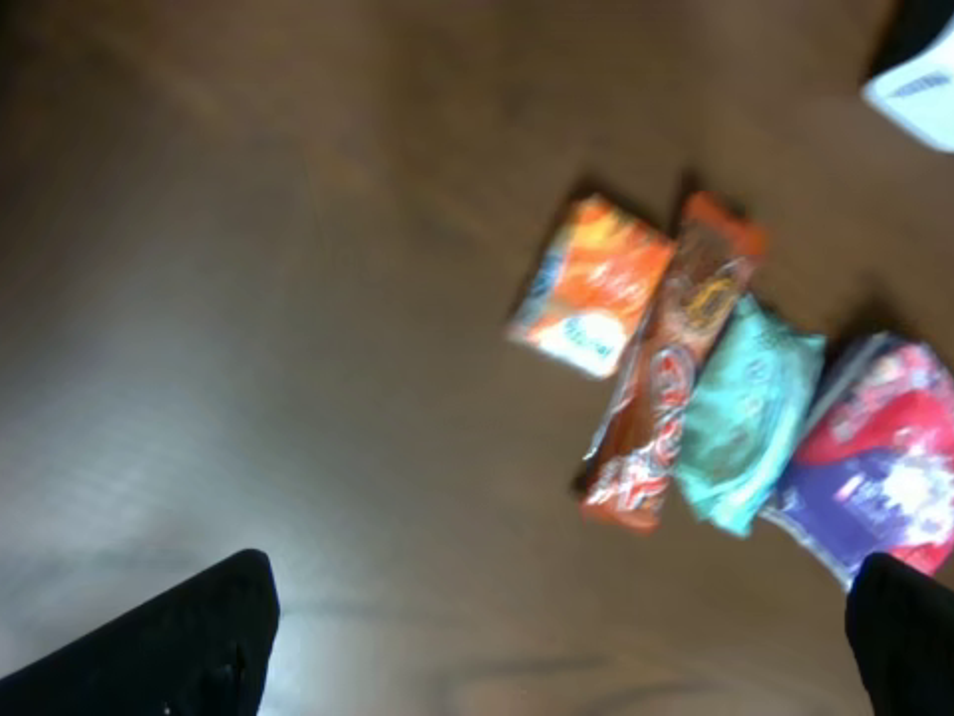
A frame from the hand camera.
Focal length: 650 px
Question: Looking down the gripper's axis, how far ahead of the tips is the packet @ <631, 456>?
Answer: 210 millimeters

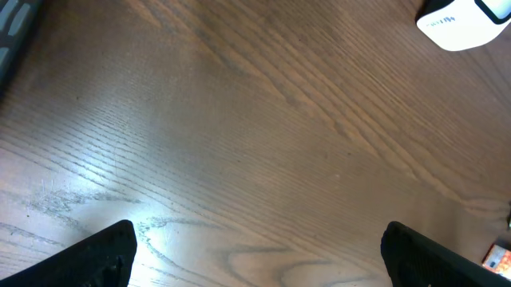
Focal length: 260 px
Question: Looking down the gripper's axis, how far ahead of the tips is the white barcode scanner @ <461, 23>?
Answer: 283 millimeters

